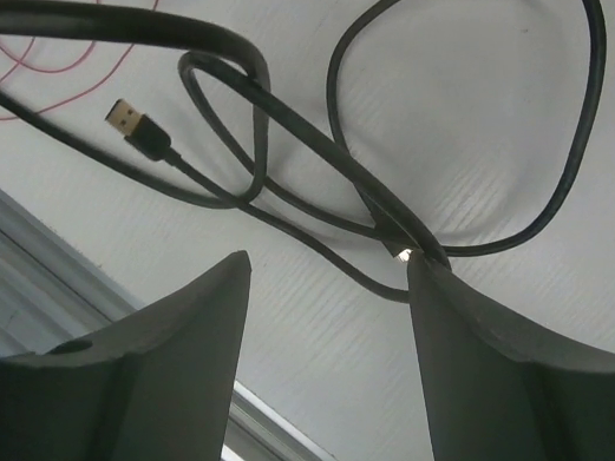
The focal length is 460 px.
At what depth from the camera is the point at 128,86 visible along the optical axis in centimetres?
27.3

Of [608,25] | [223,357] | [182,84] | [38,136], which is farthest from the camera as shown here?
[38,136]

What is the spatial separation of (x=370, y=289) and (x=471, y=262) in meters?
0.06

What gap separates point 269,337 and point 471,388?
0.21 m

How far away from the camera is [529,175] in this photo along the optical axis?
0.24m

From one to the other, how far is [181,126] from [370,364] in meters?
0.18

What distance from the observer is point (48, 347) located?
12.22 inches

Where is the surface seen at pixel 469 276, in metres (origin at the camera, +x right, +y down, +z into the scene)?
(0.090, 0.026, 0.253)

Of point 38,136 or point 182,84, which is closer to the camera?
point 182,84

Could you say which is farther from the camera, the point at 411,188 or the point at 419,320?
the point at 411,188

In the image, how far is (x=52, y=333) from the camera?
30.9 centimetres

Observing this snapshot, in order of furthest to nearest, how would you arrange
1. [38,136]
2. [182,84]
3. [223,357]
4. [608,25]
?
1. [38,136]
2. [182,84]
3. [608,25]
4. [223,357]

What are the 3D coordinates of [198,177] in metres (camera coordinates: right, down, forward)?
(-0.061, -0.030, 0.264)

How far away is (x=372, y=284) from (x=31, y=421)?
8.75 inches

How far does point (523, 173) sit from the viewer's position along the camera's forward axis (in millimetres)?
239

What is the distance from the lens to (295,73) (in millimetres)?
254

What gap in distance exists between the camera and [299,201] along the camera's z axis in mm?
261

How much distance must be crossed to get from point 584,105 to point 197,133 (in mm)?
211

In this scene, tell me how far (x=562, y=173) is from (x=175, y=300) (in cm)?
21.4

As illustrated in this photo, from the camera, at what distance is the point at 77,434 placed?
0.06m

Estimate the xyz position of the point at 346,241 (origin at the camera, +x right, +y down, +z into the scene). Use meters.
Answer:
(0.022, 0.006, 0.263)

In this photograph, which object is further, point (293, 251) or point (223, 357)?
point (293, 251)

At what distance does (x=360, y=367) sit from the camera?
273mm
